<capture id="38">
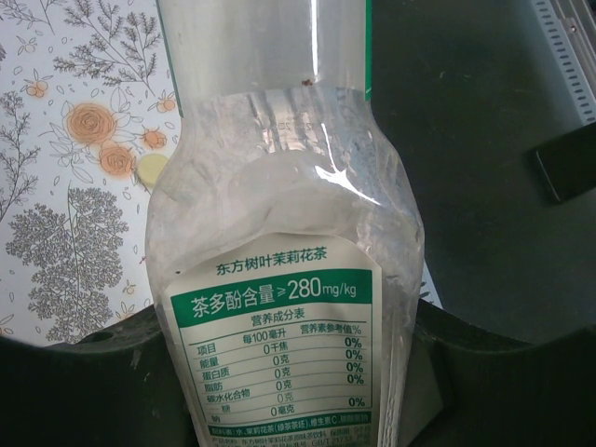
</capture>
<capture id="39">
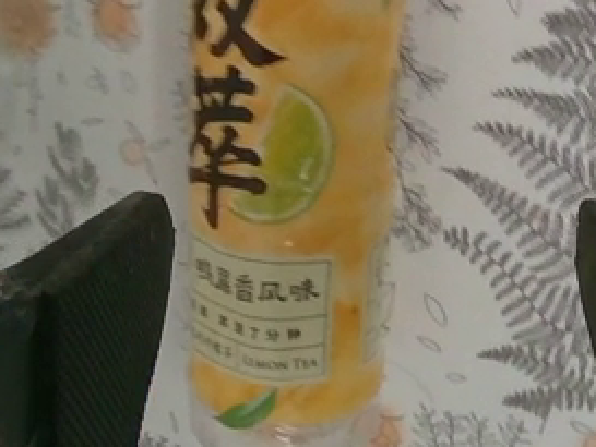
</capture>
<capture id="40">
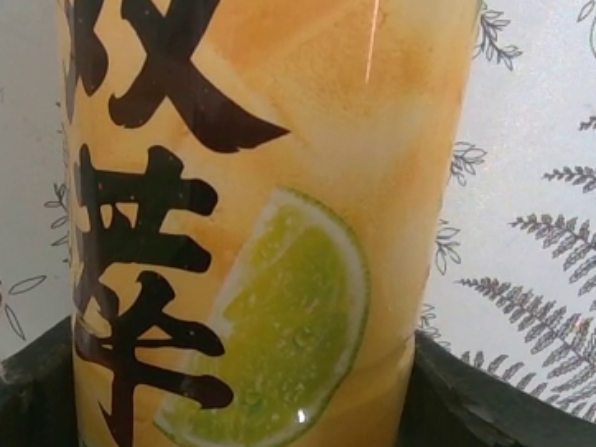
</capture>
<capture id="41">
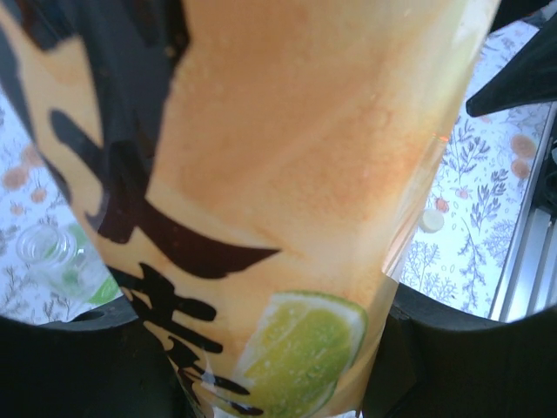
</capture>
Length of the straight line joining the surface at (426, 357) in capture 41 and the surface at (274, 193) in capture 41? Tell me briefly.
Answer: Around 4.5 centimetres, point to point.
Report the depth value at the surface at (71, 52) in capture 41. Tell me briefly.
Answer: Somewhere near 4.5 centimetres.
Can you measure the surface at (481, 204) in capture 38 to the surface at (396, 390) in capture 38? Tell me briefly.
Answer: Best guess: 41.4 centimetres.
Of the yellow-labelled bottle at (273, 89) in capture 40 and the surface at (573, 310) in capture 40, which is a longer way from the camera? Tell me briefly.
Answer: Farther: the surface at (573, 310) in capture 40
